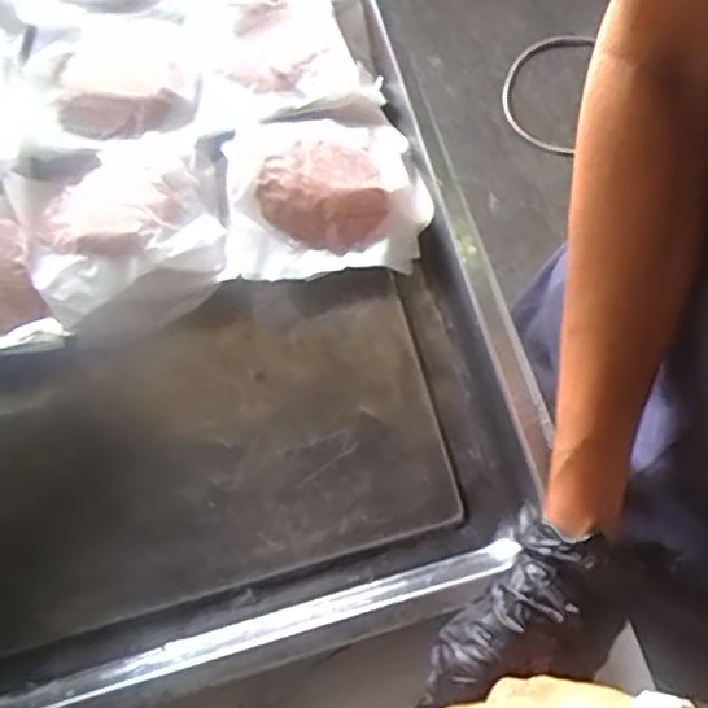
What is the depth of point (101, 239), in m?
0.50
